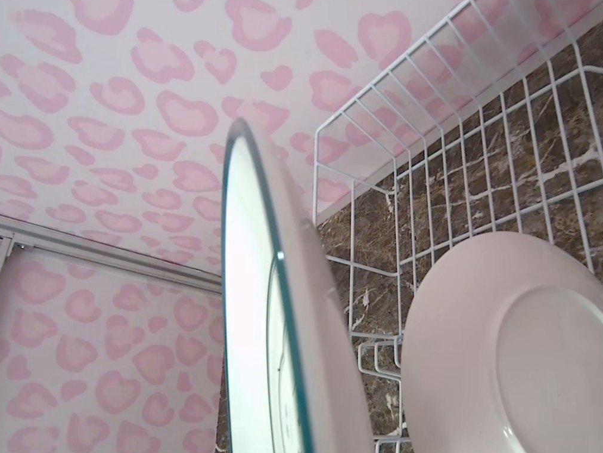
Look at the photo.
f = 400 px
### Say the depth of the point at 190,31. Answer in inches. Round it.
Roughly 18 in.

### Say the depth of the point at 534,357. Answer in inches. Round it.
Roughly 8 in.

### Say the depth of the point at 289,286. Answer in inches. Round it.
Roughly 3 in.

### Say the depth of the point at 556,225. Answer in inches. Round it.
Roughly 13 in.

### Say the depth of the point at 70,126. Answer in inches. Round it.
Roughly 23 in.

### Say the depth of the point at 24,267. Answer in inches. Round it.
Roughly 31 in.

